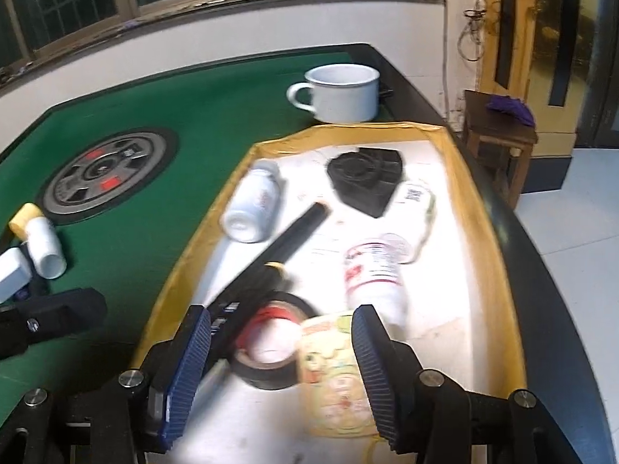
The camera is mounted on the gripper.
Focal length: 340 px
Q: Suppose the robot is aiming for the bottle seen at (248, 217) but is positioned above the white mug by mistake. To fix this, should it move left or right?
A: Left
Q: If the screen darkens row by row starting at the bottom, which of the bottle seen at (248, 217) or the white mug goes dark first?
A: The bottle
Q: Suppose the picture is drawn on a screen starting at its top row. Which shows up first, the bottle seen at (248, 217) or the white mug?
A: The white mug
